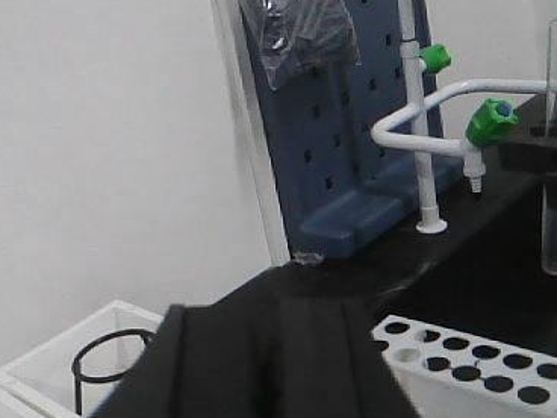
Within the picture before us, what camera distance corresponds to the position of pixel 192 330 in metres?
0.11

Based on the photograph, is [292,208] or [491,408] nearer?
[491,408]

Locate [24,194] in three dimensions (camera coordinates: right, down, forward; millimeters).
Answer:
(-273, -16, 802)

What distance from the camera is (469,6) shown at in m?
1.41

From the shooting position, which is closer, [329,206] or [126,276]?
[126,276]

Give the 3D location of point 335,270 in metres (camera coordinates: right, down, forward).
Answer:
(0.080, 0.085, 1.049)

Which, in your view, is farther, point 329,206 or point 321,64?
point 329,206

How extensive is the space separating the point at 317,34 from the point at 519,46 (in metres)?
0.77

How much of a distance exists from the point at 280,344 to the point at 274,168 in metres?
0.95

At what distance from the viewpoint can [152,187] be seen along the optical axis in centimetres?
92.3

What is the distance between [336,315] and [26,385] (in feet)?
2.17

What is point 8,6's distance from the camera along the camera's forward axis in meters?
0.76

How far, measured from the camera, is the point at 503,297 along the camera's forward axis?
1150 millimetres

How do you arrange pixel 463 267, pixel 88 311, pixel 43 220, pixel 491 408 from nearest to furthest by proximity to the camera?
pixel 491 408 < pixel 43 220 < pixel 88 311 < pixel 463 267

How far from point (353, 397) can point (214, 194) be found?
916 mm

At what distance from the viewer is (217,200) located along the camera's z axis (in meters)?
1.00

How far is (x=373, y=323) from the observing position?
92.1 centimetres

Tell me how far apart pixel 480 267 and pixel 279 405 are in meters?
1.05

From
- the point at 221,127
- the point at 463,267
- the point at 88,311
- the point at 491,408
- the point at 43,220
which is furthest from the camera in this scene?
the point at 463,267

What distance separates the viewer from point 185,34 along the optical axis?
92.9 centimetres

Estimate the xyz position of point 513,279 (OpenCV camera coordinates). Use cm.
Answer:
(36.2, 10.8, 116.9)

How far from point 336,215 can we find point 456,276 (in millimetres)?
187

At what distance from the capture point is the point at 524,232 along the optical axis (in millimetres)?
1178
